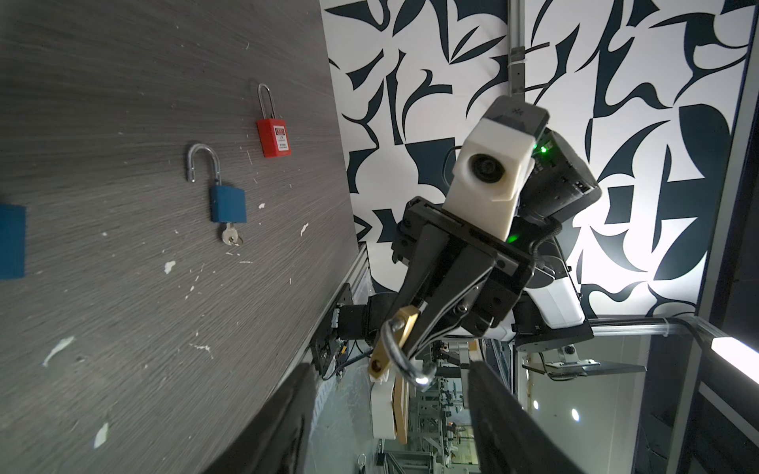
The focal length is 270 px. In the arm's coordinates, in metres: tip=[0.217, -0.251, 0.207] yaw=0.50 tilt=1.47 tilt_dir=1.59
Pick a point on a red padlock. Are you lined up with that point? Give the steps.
Red padlock: at (272, 129)
Spot straight below the gripper: left of the picture
Error right in the picture ≈ 0.076 m
Error up in the picture ≈ 0.287 m
Picture right, in the arm's axes = (cos(yaw), sin(yaw)) = (cos(0.50), sin(0.50)) = (0.878, 0.479)
Picture up, in the arm's axes = (-sin(yaw), cos(yaw)) = (-0.479, 0.878)
Move = error right * picture right + error up * picture up = 0.076 * (0.878, 0.479) + 0.287 * (-0.479, 0.878) = (-0.071, 0.288) m
New position = tip + move = (0.217, -0.251) + (-0.071, 0.288) = (0.146, 0.037) m
Length of the move = sqrt((-0.071)^2 + 0.288^2) = 0.297 m
Lined up (within 0.02 m)? 0.297 >= 0.02, so no
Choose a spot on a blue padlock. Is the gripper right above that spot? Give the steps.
Blue padlock: at (227, 198)
Spot straight below the gripper: left of the picture
Error right in the picture ≈ 0.064 m
Error up in the picture ≈ 0.167 m
Picture right, in the arm's axes = (cos(yaw), sin(yaw)) = (cos(0.50), sin(0.50)) = (0.878, 0.479)
Picture up, in the arm's axes = (-sin(yaw), cos(yaw)) = (-0.479, 0.878)
Move = error right * picture right + error up * picture up = 0.064 * (0.878, 0.479) + 0.167 * (-0.479, 0.878) = (-0.024, 0.177) m
New position = tip + move = (0.217, -0.251) + (-0.024, 0.177) = (0.193, -0.074) m
Length of the move = sqrt((-0.024)^2 + 0.177^2) = 0.179 m
Lined up (within 0.02 m)? 0.179 >= 0.02, so no
